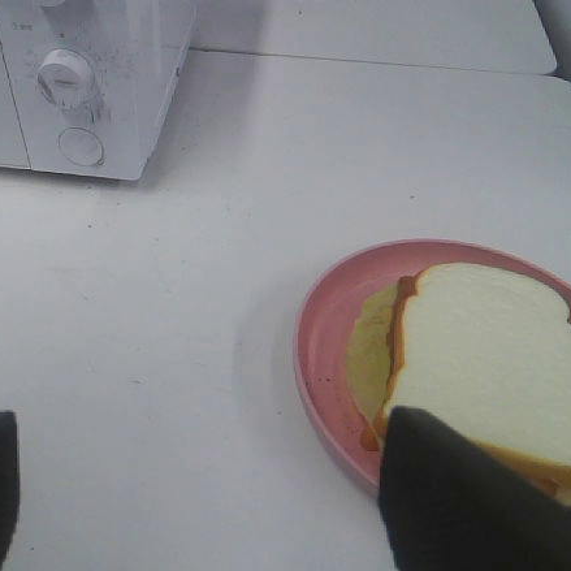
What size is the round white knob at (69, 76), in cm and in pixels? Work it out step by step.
True span ≈ 3.8 cm
Opposite edges: (42, 90), (90, 66)
Apparent span = √((90 − 42)² + (90 − 66)²) = 54 px
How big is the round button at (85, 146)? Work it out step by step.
True span ≈ 3.4 cm
Opposite edges: (60, 146), (102, 146)
Apparent span = 102 − 60 = 42 px
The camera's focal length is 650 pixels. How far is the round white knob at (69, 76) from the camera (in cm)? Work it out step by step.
Depth = focal length × true span ÷ apparent span = 650 × 3.8 ÷ 54 = 45.7 cm
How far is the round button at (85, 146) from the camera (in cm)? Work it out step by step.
Depth = focal length × true span ÷ apparent span = 650 × 3.4 ÷ 42 = 52.6 cm
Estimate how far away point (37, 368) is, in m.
0.425
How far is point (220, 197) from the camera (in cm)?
54.0
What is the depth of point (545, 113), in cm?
61.9
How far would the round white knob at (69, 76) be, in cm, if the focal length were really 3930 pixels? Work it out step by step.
Depth = focal length × true span ÷ apparent span = 3930 × 3.8 ÷ 54 = 276.6 cm
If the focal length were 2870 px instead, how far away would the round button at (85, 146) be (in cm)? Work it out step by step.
Depth = focal length × true span ÷ apparent span = 2870 × 3.4 ÷ 42 = 232.3 cm
